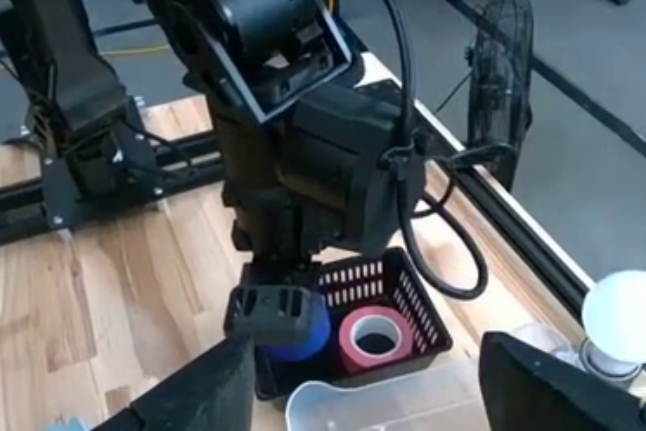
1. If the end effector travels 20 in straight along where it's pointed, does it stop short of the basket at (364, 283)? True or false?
False
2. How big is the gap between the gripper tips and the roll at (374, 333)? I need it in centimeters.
About 38.2 cm
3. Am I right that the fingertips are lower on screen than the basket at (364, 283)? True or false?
True
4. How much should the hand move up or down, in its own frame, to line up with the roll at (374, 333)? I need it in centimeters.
17.8 cm down
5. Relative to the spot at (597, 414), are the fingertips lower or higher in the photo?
Higher
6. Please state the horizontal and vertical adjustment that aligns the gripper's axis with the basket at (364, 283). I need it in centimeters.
2.5 cm right, 14.7 cm down
